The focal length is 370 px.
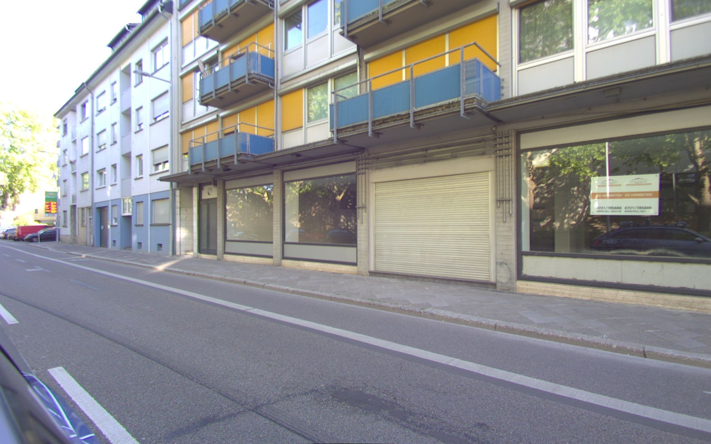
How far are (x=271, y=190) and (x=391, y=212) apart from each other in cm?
732

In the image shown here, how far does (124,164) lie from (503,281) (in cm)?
2559

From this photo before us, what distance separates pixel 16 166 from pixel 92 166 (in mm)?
61332

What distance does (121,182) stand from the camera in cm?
2436

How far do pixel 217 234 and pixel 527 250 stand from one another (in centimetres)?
1249

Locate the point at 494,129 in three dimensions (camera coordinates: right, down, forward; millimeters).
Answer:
(3035, -1961, 8117)

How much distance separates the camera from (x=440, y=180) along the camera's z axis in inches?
357

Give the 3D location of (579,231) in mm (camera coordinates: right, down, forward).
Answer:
(8232, 344, 13686)

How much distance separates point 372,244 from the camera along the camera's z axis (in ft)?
34.2

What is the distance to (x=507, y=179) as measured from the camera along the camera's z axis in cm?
791

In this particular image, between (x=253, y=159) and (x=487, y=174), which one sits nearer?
(x=487, y=174)

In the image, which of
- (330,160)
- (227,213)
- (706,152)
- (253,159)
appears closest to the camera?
(706,152)

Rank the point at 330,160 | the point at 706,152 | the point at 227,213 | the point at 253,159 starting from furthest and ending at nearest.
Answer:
the point at 227,213, the point at 253,159, the point at 330,160, the point at 706,152

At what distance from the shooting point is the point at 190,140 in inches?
698

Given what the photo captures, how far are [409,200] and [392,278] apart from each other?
2.07 m

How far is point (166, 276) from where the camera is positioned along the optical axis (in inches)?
492

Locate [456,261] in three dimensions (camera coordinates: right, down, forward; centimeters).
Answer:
(238, 92, 877)

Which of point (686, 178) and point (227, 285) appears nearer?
point (227, 285)

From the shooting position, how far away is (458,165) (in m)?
8.74

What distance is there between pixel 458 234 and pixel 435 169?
1.67m

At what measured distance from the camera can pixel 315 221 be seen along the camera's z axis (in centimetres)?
1975

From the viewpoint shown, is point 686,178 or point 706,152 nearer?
point 706,152

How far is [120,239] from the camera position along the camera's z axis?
24464 millimetres
